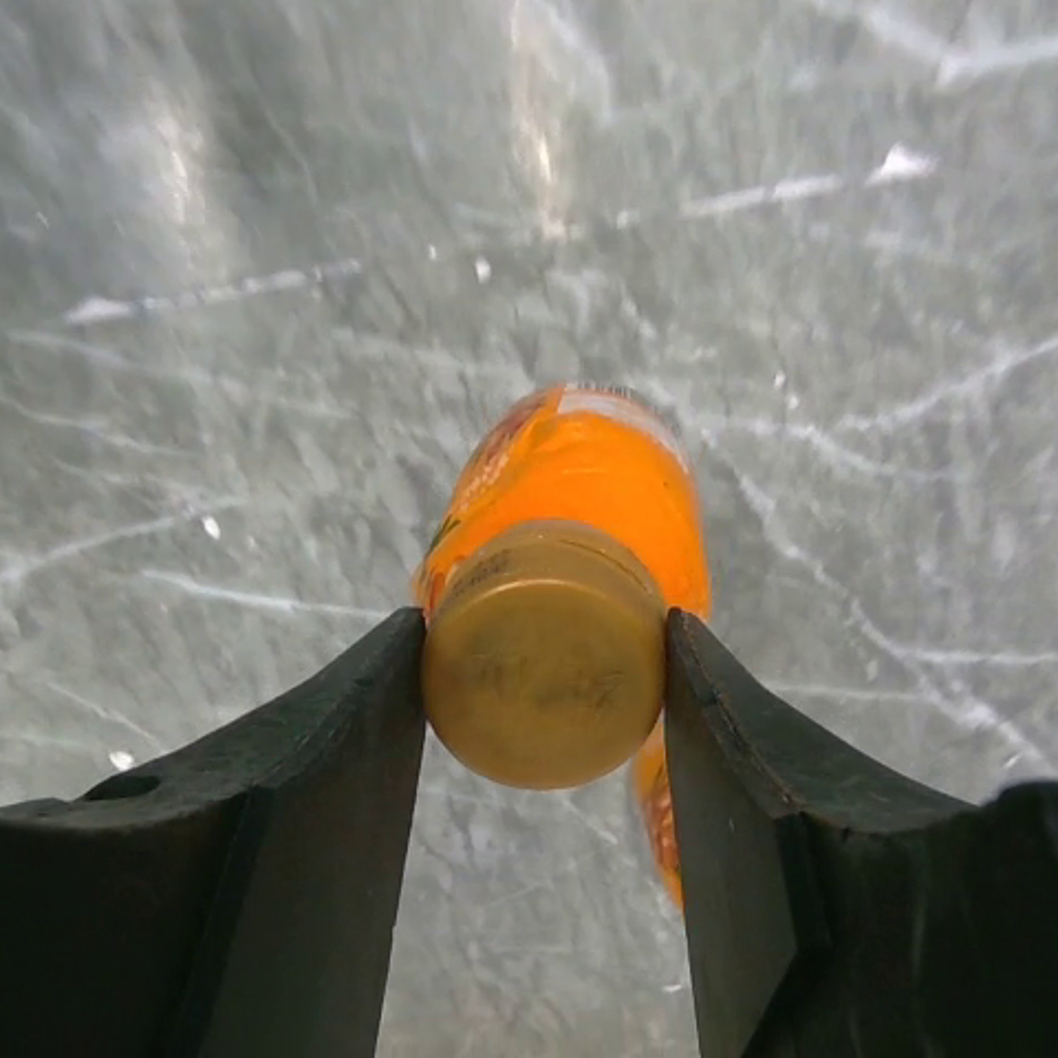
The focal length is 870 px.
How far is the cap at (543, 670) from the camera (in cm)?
14.0
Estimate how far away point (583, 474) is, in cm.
16.3
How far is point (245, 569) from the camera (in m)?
0.34
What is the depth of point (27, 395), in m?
0.32
